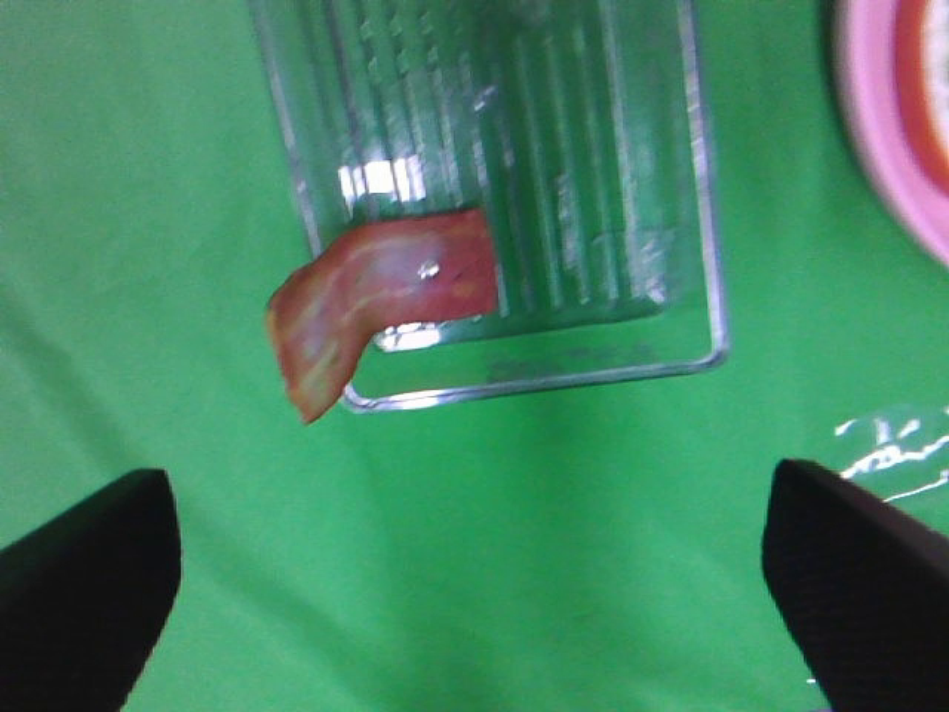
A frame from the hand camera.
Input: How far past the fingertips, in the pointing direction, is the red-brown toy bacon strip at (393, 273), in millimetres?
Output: 168 millimetres
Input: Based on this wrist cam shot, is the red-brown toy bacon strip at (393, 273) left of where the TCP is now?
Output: Yes
